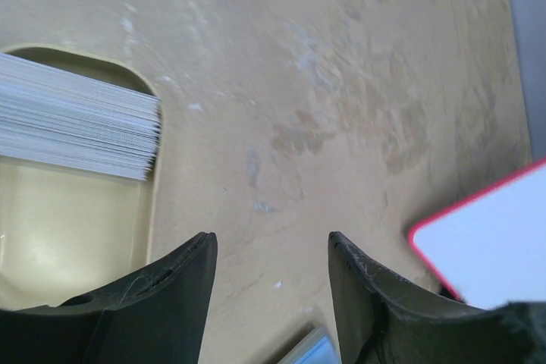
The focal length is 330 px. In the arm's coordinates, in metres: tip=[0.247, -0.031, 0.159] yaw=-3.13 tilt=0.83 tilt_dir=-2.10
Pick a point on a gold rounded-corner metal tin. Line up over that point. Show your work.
Gold rounded-corner metal tin: at (38, 250)
Where the gripper would land: (192, 192)
Error right in the image ≈ -0.110 m
Error up in the image ≈ -0.035 m
Image right, in the arm's axes = (cos(yaw), sin(yaw)) = (cos(-3.13), sin(-3.13)) = (-1.000, -0.012)
Image up, in the arm's axes = (-sin(yaw), cos(yaw)) = (0.012, -1.000)
Move = error right × image right + error up × image up = -0.110 × (-1.000, -0.012) + (-0.035) × (0.012, -1.000) = (0.110, 0.036) m
Target = tip + move = (0.247, -0.031) + (0.110, 0.036) = (0.357, 0.005) m
Distance to move = √(0.110² + 0.036²) = 0.116 m
Lined up to begin with (within 0.02 m)? 0.116 ≥ 0.02, so no
